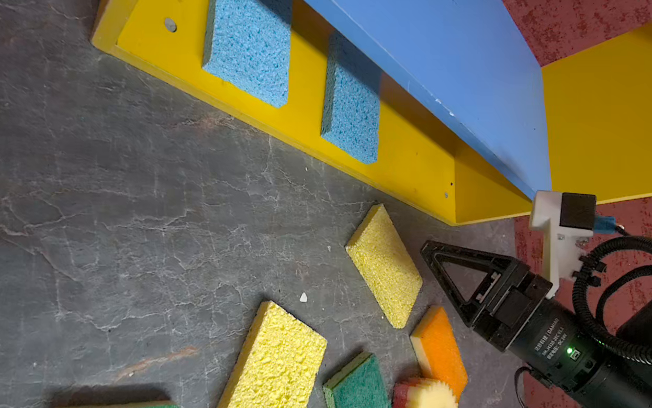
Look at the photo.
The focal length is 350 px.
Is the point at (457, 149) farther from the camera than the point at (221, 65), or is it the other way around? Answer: point at (457, 149)
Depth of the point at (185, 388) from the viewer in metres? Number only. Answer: 0.243
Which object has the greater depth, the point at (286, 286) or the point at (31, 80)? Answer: point at (286, 286)
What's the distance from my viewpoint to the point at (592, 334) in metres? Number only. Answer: 0.269
